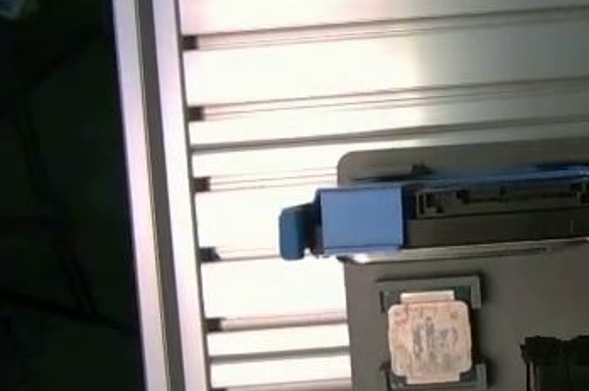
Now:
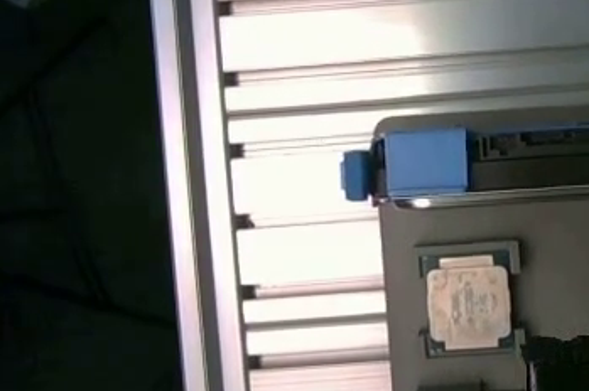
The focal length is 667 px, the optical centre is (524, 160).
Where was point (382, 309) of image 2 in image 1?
[345, 342]
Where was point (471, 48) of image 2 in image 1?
[438, 81]
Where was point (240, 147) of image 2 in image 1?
[206, 180]
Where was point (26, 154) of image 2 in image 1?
[15, 165]
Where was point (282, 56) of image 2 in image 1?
[246, 90]
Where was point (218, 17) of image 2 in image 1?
[183, 53]
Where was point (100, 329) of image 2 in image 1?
[89, 340]
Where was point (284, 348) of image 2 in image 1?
[249, 380]
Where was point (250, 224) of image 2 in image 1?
[215, 257]
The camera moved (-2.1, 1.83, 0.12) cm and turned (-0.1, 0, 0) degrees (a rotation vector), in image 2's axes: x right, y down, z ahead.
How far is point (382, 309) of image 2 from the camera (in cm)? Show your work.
In image 1: (345, 342)
Lens distortion: small
Without the rotation = (345, 342) rotated by (0.1, 0, 0) degrees = (345, 341)
Parallax in x = 345 - 382 = -37 px
Pixels from centre = 345 - 524 = -179 px
Depth = (focal length · move right - pixels from centre · move ahead) / parallax = (667 · (-2.1) - (-179) · 0.12) / (-37) = (-1400.7 - (-21.48)) / (-37) = -1379.22 / (-37) = 37.3 cm
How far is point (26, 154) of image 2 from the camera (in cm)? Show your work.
In image 1: (15, 165)
Lens distortion: too large to triangulate
Depth by eye ≈ 115.4 cm
